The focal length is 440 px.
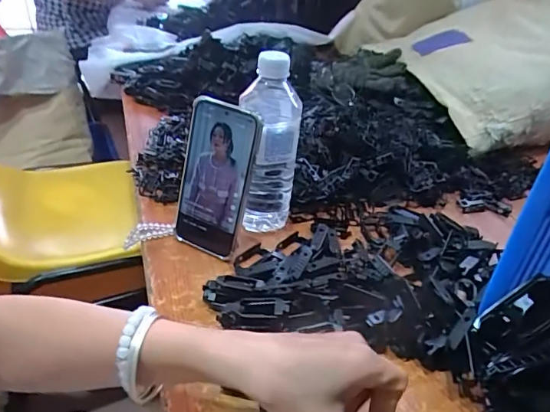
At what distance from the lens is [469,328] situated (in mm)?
400

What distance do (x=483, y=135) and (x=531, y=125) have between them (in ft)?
0.28

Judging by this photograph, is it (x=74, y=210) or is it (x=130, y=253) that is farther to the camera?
(x=74, y=210)

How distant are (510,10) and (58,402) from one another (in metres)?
1.07

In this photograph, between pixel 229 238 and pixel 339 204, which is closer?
pixel 229 238

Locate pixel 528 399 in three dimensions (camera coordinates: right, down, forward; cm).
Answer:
(19.1, 14.6, 33.9)

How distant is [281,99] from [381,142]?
0.23m

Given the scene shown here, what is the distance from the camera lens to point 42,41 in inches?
42.92

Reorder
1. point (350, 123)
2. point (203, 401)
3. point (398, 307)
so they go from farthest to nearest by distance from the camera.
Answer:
point (350, 123) > point (398, 307) > point (203, 401)

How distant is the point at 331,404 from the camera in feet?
0.90

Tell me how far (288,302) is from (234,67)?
0.57 meters

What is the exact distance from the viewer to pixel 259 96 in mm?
493

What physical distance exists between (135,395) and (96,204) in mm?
610

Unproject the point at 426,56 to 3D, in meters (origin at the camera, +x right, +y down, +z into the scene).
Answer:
(0.269, -0.266, 0.791)

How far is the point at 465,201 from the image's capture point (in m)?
0.63

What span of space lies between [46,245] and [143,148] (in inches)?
9.86

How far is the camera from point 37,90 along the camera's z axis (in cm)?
103.9

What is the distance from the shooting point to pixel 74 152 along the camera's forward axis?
113.0cm

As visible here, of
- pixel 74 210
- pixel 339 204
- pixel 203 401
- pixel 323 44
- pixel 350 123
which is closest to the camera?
pixel 203 401

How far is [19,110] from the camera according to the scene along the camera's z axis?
1.03m

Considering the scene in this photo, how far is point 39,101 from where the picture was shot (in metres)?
1.05

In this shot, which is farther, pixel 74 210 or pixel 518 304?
pixel 74 210

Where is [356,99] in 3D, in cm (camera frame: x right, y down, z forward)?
(15.0, -19.8, 82.4)
